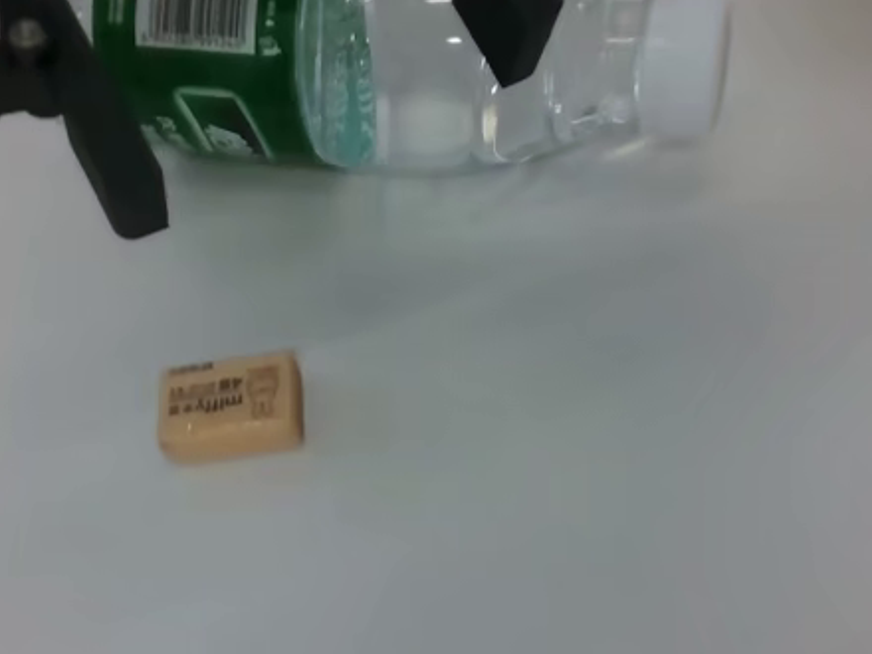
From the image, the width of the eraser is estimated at 2.3 centimeters.
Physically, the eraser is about 3.4 centimeters in length.
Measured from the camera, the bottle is 28.7 centimeters away.
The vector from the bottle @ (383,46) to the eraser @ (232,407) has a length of 9.3 centimeters.
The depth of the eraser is 27.6 centimeters.
